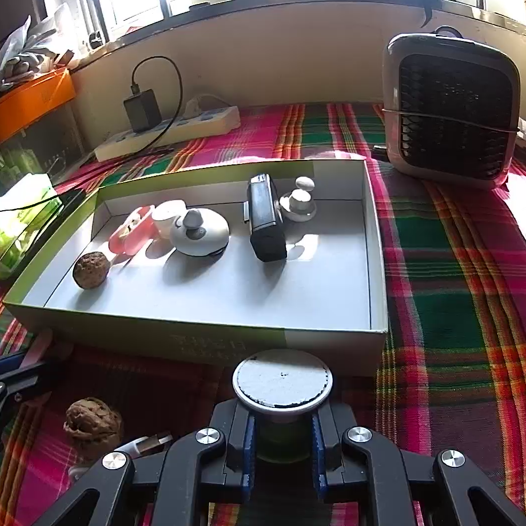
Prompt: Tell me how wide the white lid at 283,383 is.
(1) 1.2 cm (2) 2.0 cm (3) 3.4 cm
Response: 3

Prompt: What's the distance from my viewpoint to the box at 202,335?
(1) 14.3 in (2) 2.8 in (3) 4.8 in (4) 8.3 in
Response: 3

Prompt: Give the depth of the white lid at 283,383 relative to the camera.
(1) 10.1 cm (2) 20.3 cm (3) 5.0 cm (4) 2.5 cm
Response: 1

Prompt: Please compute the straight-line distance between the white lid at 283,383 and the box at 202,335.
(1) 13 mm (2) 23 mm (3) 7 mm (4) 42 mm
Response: 4

